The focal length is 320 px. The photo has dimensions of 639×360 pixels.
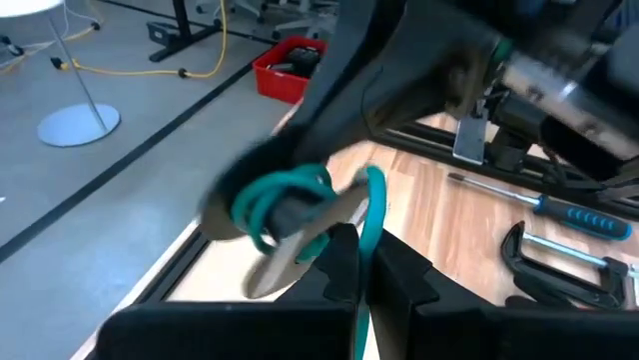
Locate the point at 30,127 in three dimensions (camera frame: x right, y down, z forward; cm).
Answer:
(-161.4, -30.7, 176.5)

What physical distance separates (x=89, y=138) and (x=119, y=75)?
738mm

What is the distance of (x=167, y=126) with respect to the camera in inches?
73.51

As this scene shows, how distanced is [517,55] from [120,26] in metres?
3.513

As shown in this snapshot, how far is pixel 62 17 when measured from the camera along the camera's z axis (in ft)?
9.305

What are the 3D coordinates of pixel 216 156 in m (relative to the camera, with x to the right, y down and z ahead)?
(-0.569, -0.143, 1.725)

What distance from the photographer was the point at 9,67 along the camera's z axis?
2.167m

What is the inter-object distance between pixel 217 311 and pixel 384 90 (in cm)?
10.0

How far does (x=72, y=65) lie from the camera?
1.678m

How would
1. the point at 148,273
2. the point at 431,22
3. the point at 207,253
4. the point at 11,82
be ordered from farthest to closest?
the point at 11,82, the point at 207,253, the point at 148,273, the point at 431,22

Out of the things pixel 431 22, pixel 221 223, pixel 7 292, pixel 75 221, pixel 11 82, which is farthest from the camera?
pixel 11 82

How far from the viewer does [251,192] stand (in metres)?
0.123

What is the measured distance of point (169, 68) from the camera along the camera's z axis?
2343mm

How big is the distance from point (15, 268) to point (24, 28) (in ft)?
7.909

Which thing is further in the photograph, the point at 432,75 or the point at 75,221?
the point at 75,221

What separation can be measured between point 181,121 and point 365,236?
2.047 m

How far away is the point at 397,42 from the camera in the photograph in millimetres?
113

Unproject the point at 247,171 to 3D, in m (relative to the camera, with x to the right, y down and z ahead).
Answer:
(-0.028, -0.004, 0.122)

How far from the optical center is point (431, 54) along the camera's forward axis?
10.8 cm

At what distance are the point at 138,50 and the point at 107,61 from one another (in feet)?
0.826

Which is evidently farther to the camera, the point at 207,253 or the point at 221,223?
the point at 207,253

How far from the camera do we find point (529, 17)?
10.3 cm
